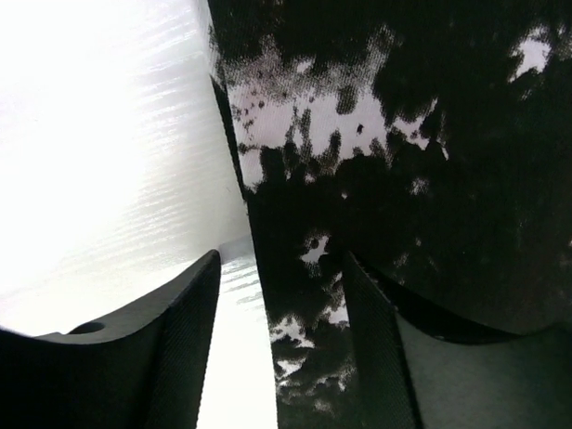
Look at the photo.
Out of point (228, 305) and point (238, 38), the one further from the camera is point (228, 305).
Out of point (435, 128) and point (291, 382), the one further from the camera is point (291, 382).
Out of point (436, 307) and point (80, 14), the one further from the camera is point (80, 14).
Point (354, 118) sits 0.13 m from the camera.
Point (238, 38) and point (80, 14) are 0.05 m apart.
